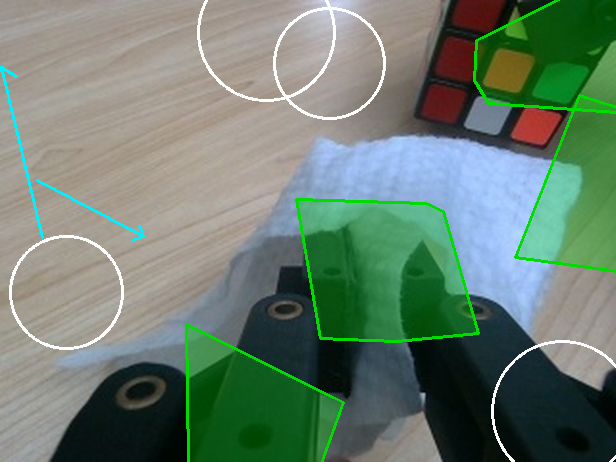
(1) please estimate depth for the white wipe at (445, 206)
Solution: I'd say 8.5 cm.
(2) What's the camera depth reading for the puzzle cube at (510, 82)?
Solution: Its depth is about 15.3 cm.
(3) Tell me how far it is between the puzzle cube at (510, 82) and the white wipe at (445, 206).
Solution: ~9.7 cm
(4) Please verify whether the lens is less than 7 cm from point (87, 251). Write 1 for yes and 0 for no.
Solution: 0
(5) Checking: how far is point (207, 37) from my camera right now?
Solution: 25.0 cm from the camera.
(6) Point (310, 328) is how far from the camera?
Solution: 6.5 cm.
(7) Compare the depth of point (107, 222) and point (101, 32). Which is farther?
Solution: Probably point (101, 32).
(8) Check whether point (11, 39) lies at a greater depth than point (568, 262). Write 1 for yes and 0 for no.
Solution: 1
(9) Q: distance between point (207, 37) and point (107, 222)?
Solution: 14.2 cm or so.
